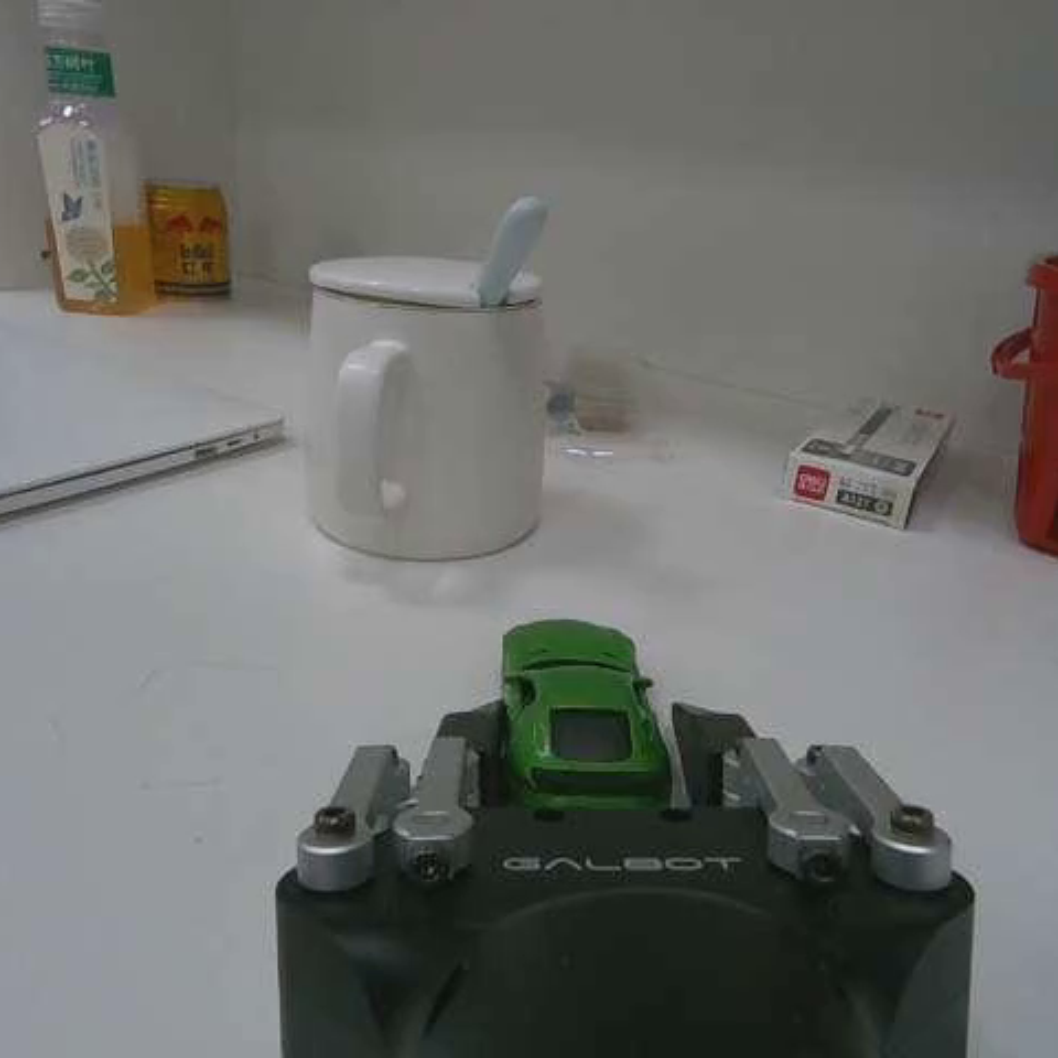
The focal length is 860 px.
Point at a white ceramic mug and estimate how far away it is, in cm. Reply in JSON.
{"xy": [422, 406], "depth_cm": 27.8}
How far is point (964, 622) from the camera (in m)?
0.30
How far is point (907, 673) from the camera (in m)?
0.26
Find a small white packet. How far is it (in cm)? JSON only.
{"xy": [869, 463], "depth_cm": 38.0}
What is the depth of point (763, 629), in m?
0.28
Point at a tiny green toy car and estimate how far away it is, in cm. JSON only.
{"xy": [580, 710], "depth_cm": 19.8}
